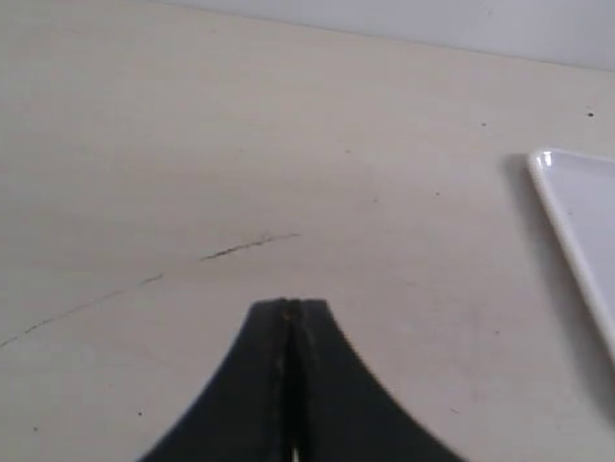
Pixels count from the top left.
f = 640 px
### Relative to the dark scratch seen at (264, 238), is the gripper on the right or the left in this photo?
right

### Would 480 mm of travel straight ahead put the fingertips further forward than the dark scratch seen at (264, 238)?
Yes.

